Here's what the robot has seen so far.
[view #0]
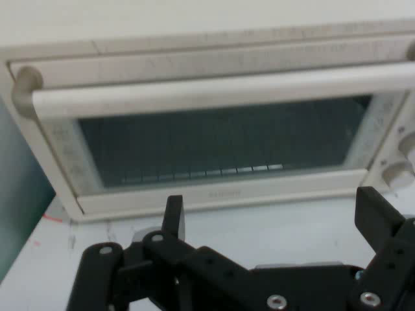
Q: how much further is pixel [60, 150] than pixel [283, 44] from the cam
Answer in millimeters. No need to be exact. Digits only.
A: 69
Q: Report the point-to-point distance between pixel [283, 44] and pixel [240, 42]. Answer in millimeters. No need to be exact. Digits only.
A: 38
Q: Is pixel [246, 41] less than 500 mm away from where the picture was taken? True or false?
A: true
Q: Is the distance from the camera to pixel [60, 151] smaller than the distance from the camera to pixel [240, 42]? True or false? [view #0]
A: false
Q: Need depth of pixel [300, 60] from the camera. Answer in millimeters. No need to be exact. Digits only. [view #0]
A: 358
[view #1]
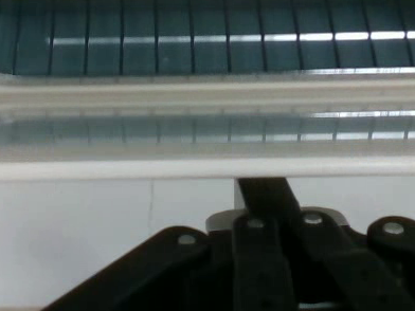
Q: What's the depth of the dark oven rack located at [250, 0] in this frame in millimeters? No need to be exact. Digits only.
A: 481
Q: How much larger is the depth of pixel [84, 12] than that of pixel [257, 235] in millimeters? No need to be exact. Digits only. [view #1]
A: 326
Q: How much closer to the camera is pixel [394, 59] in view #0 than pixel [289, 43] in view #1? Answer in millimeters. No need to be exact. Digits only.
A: 96
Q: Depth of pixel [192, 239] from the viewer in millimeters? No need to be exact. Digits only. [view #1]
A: 143
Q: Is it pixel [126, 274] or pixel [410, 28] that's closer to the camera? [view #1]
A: pixel [126, 274]
